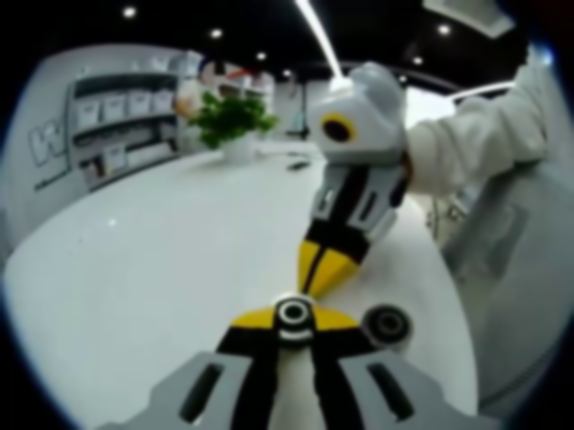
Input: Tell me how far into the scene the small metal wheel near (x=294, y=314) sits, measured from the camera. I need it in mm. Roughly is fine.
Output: 121mm
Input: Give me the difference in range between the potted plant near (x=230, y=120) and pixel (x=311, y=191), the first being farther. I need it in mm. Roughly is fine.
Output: 196mm
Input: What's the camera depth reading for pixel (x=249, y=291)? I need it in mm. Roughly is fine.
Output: 162mm
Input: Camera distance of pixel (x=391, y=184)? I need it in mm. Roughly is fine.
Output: 133mm
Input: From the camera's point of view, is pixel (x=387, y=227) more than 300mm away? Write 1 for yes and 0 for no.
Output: 0
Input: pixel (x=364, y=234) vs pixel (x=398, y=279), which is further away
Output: pixel (x=398, y=279)
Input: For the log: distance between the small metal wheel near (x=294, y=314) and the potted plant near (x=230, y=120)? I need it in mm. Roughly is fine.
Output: 685mm
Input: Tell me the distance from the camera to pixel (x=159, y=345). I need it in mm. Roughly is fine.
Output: 97mm
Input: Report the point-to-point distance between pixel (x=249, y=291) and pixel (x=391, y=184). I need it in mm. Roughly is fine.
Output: 152mm
